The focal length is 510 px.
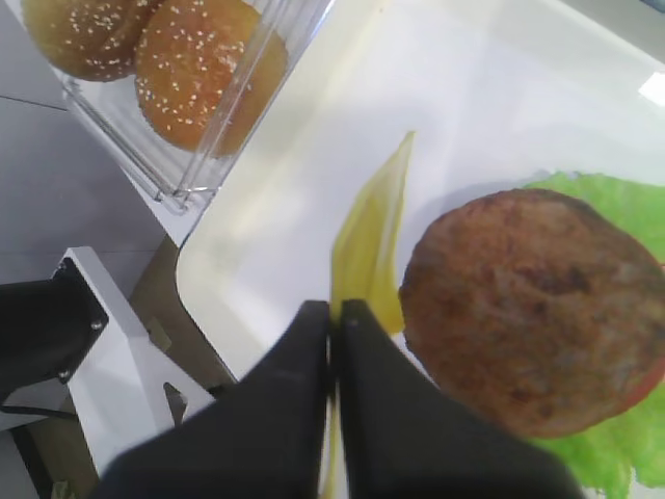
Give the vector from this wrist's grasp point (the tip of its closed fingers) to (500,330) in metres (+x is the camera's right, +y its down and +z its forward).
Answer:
(0.061, 0.010, 0.065)

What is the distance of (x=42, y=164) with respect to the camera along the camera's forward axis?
1.076 m

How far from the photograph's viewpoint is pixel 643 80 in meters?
0.200

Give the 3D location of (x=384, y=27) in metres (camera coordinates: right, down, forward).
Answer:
(0.025, -0.105, 0.259)

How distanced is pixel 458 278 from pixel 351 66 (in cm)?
13.5

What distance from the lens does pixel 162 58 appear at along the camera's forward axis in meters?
0.283

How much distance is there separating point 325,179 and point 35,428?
6.805 ft

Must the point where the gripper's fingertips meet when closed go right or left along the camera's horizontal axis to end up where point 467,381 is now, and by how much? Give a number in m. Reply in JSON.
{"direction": "right", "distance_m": 0.050}

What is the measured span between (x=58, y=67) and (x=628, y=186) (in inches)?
11.93

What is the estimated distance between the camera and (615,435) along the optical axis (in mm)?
187

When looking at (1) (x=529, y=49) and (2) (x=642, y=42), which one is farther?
(1) (x=529, y=49)

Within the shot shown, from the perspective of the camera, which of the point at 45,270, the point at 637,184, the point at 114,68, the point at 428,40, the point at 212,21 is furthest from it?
the point at 45,270

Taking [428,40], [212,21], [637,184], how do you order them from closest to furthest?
1. [637,184]
2. [428,40]
3. [212,21]

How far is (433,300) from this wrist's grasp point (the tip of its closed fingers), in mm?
87

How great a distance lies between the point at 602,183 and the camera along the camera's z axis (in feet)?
0.632

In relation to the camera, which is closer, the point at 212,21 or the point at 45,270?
the point at 212,21

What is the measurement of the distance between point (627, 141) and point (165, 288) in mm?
1500

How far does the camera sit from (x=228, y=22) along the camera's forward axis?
27.5 cm

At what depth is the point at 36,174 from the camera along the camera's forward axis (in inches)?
42.69

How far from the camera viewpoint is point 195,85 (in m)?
0.281

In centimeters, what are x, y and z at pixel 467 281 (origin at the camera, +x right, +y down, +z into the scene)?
(5.0, 1.8, 19.3)

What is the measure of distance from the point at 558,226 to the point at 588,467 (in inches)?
3.68

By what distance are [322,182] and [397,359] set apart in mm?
198

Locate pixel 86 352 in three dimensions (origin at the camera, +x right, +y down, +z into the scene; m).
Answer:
(-0.225, 0.107, 0.462)

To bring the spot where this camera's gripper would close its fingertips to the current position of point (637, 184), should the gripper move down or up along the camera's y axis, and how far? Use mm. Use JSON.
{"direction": "up", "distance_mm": 43}

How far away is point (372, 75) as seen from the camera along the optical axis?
26.3 cm

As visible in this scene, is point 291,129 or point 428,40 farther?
point 291,129
